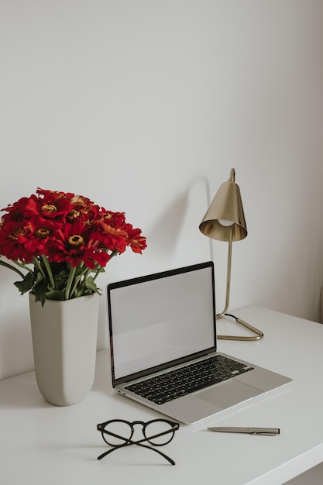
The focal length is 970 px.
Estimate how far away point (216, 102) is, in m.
2.257
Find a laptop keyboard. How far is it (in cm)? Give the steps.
Pixel: (187, 378)
Endpoints: (127, 389), (252, 367)
Apparent size = sqrt((252 - 127)**2 + (389 - 367)**2) = 127 px
True size ~ 25.3 cm
Depth = focal length * true size / apparent size = 970 * 25.3 / 127 = 193.2 cm
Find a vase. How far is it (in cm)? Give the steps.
Pixel: (64, 347)
Endpoints: (63, 405), (65, 300)
Apparent size = sqrt((65 - 63)**2 + (405 - 300)**2) = 105 px
True size ~ 19.4 cm
Depth = focal length * true size / apparent size = 970 * 19.4 / 105 = 179.2 cm
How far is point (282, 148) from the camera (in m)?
2.454
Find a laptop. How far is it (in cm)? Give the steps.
Pixel: (176, 346)
Endpoints: (119, 281), (231, 407)
Apparent size = sqrt((231 - 119)**2 + (407 - 281)**2) = 169 px
True size ~ 33.8 cm
Depth = focal length * true size / apparent size = 970 * 33.8 / 169 = 194.0 cm
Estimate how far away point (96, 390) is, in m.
1.903
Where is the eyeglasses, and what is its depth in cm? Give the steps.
Pixel: (127, 431)
Endpoints: (101, 434), (174, 434)
Apparent size = 174 - 101 = 73 px
True size ~ 13.0 cm
Depth = focal length * true size / apparent size = 970 * 13.0 / 73 = 172.7 cm
